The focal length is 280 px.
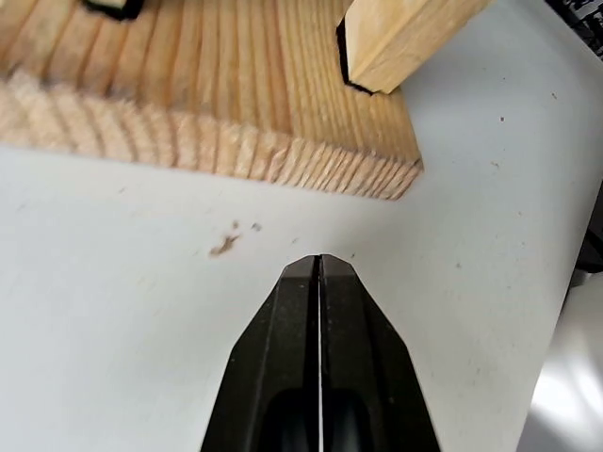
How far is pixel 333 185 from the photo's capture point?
121 millimetres

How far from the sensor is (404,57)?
117mm

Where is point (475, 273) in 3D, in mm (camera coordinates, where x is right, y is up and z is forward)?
(84, -15, 148)

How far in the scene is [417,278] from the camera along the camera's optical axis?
0.127m

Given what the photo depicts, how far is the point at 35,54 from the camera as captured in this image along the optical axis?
3.05 inches

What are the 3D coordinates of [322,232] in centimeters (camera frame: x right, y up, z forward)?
(0.5, 0.5, 11.9)

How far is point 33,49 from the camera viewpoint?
78mm

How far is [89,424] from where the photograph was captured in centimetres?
7.3

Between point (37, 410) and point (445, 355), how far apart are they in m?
0.134

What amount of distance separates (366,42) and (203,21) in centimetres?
6.4

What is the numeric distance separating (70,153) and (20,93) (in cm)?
1.8

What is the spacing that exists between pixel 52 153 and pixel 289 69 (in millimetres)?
88

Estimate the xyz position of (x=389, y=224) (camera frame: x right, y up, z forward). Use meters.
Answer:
(0.036, 0.009, 0.132)

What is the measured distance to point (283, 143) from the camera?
107 millimetres

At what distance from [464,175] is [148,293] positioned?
175 mm

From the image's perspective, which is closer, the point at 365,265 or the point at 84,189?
the point at 84,189

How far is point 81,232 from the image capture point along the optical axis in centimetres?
8.8

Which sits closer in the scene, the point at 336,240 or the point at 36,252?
the point at 36,252

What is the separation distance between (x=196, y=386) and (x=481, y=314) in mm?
129

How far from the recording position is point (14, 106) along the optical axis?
7.9cm

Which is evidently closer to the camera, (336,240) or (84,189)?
(84,189)
